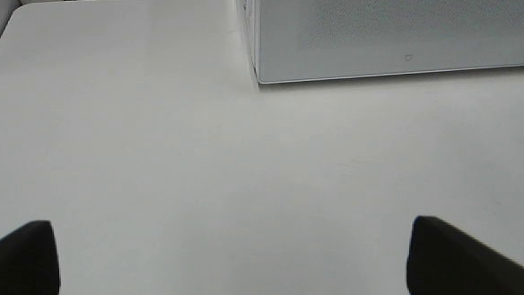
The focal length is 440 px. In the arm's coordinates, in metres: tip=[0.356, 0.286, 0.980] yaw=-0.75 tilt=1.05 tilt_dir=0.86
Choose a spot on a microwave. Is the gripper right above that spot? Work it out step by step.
Microwave: pixel (336, 9)
Spot straight below the gripper: below the picture
Gap right in the picture ≈ 0.094 m
Gap up in the picture ≈ 0.326 m
Picture right, in the arm's axes = (cos(yaw), sin(yaw)) = (cos(-0.75), sin(-0.75)) = (0.732, -0.682)
Picture up, in the arm's axes = (-sin(yaw), cos(yaw)) = (0.682, 0.732)
Move = gap right * picture right + gap up * picture up = 0.094 * (0.732, -0.682) + 0.326 * (0.682, 0.732) = (0.291, 0.175) m
New position = tip + move = (0.356, 0.286) + (0.291, 0.175) = (0.647, 0.461) m
Distance to move = sqrt(0.291^2 + 0.175^2) = 0.340 m
Lined up (within 0.02 m)? 0.340 >= 0.02, so no
